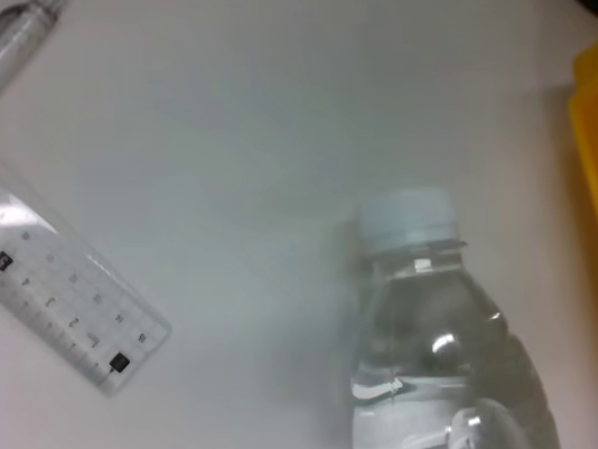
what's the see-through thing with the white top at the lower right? a plastic bottle
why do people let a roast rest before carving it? resting helps the meat hold on to its juices so it stays moist when you slice it.
How far from the camera would you say point (480, 270) is? A rough figure will do. From where the picture was taken, point (480, 270) is about 247 millimeters away.
i need the depth for the bottle at (447, 382)
A rough figure will do. Seen from the camera, the bottle at (447, 382) lies at a depth of 205 millimeters.
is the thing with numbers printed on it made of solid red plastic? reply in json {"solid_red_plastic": false, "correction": "it's clear and see-through, not solid red"}
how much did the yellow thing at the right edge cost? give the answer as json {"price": null, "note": "can't tell the price from a photo"}
What's the range from the camera to the ruler at (50, 281)? A rough figure will do. Relative to the camera, the ruler at (50, 281) sits at a depth of 226 millimeters.
